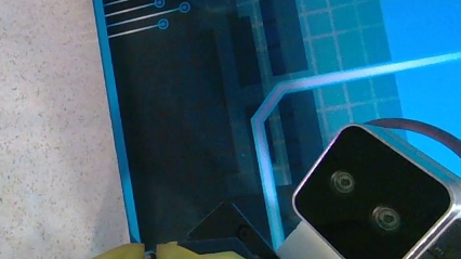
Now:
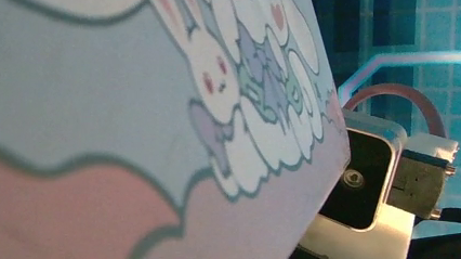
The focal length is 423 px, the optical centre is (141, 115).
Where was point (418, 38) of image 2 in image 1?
[310, 64]
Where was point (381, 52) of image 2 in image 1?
[281, 80]
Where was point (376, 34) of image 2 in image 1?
[273, 65]
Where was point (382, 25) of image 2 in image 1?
[277, 56]
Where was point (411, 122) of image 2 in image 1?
[322, 142]
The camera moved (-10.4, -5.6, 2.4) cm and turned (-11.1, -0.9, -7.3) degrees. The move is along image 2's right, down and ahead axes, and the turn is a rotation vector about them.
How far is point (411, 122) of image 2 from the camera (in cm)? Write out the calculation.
In image 1: (322, 142)
Lens distortion: small
Corrected for the turn = (322, 142) rotated by (11.1, 0.9, 7.3) degrees = (330, 83)
Shift in x = 330 - 411 = -81 px
Pixels from centre = 330 - 141 = 189 px
Depth = (focal length · move right - pixels from centre · move ahead) / shift = (423 · (-10.4) - 189 · 2.4) / (-81) = (-4399.2 - 453.6) / (-81) = -4852.8 / (-81) = 59.9 cm
